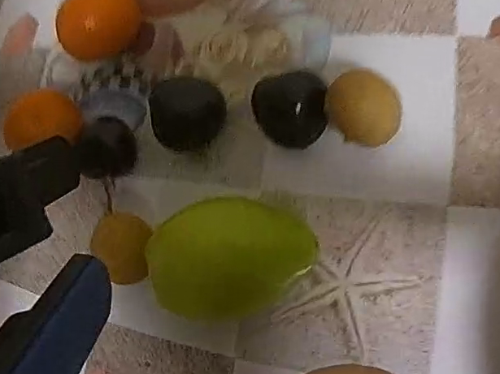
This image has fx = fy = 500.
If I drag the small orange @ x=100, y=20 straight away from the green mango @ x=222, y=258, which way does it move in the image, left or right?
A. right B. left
B. left

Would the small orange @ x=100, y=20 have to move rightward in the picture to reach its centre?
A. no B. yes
B. yes

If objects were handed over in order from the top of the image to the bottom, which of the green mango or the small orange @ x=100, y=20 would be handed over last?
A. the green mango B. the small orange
A. the green mango

